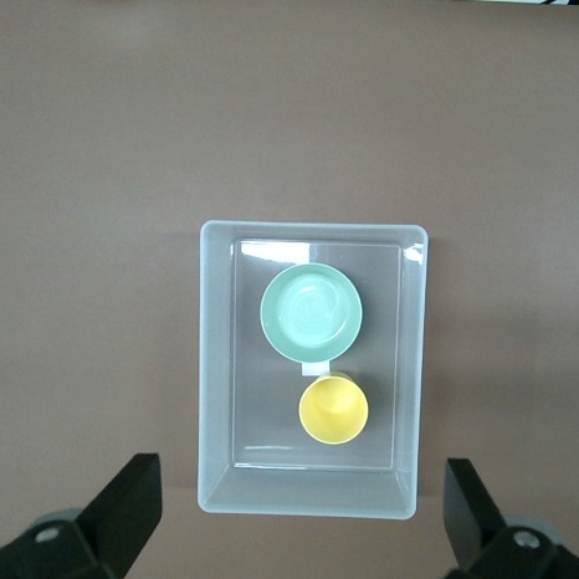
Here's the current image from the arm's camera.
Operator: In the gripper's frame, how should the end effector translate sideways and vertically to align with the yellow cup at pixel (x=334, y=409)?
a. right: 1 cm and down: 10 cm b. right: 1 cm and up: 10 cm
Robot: a
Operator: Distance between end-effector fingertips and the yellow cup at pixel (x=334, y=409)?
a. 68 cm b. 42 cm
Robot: b
